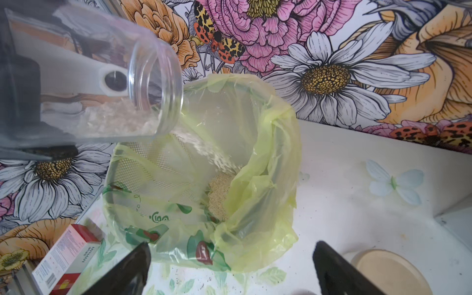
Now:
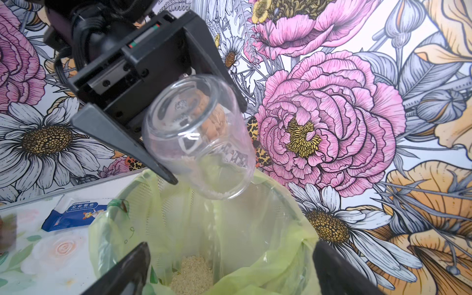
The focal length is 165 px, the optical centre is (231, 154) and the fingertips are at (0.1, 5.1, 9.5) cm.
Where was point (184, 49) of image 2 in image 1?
out of view
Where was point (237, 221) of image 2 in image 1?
[227, 132]
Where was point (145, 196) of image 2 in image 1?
[132, 166]
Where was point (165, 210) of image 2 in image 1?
[163, 163]
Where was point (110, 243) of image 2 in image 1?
[118, 218]
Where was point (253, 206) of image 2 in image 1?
[231, 111]
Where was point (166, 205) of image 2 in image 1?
[162, 158]
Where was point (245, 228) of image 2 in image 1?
[236, 133]
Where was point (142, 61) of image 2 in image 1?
out of view
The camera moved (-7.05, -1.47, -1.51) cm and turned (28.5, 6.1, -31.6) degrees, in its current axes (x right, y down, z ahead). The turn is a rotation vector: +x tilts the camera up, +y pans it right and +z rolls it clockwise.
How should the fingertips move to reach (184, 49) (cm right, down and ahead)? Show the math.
Match in image 1: out of view, so can't triangulate
Depth ≈ 15.1 cm
Right of the camera ≈ -4.3 cm
Down from the camera ≈ -9.0 cm
Offset = (right, down, depth) - fingertips = (-4.3, -9.0, 15.1) - (0.1, 5.1, 9.5) = (-4.4, -14.1, 5.6) cm
Would the fingertips close on that exact spot? no
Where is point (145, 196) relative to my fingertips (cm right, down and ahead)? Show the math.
Match in image 1: (132, 166)
Lens distortion: small
With the camera's turn undone = (132, 166) rotated by (-28.5, -6.1, 31.6) degrees = (83, 185)
Parallax in x = 83 - 145 = -62 px
Pixels from centre = 83 - 231 = -148 px
Depth = (focal length * move right - pixels from centre * move ahead) / parallax = (165 * (-7.05) - (-148) * (-1.51)) / (-62) = (-1163.25 - 223.48) / (-62) = -1386.73 / (-62) = 22.4 cm
Right of the camera ≈ -11.8 cm
Down from the camera ≈ 5.3 cm
Offset = (right, down, depth) - fingertips = (-11.8, 5.3, 22.4) - (0.1, 5.1, 9.5) = (-11.9, 0.2, 12.9) cm
Would the fingertips close on that exact spot? no
